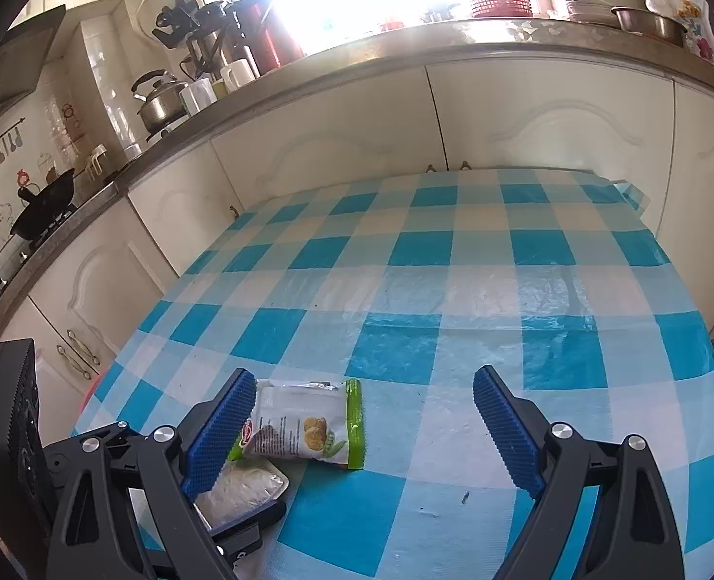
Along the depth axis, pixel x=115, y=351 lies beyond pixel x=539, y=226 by three hundred sixty-nine millimetres.
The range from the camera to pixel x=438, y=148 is three hundred eighty-four millimetres.
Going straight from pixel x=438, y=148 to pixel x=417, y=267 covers two hundred thirty-seven millimetres.
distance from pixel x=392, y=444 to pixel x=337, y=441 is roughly thirty millimetres
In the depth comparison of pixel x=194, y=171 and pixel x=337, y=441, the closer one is pixel x=337, y=441.
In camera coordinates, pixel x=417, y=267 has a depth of two hundred fifty-one millimetres.
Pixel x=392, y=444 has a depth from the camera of one hundred forty-four millimetres.
